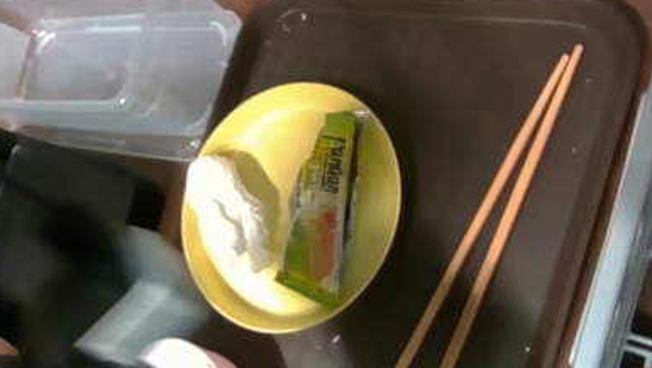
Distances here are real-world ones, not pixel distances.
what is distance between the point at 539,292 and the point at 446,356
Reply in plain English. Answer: It's about 6.8 cm.
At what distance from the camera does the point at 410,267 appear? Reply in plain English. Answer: 36.4 cm, roughly.
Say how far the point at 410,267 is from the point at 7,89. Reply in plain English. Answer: I get 50.0 cm.
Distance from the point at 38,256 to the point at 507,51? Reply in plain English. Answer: Straight line: 47.4 cm.
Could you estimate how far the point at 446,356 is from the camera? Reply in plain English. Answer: It's roughly 33.4 cm from the lens.
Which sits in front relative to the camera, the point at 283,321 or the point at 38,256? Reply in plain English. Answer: The point at 283,321, by the look of it.
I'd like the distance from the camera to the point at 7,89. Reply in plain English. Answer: Around 60.3 cm.
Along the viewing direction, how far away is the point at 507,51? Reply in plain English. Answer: 37.1 cm, roughly.
